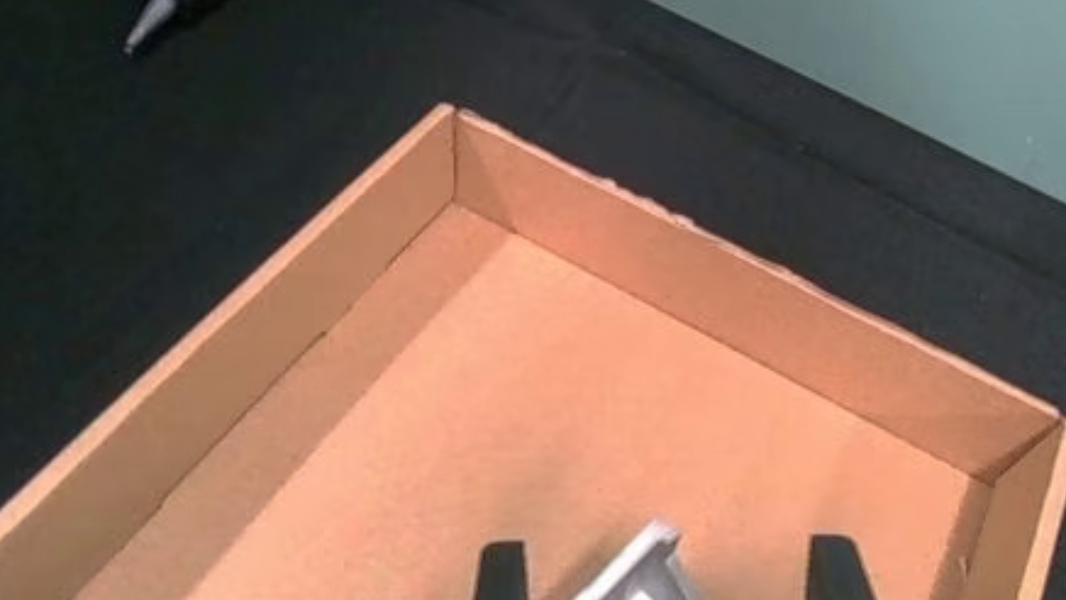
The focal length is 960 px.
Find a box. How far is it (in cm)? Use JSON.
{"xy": [491, 350], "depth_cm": 28.3}
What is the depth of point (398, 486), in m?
0.253
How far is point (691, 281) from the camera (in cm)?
28.6
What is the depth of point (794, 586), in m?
0.251
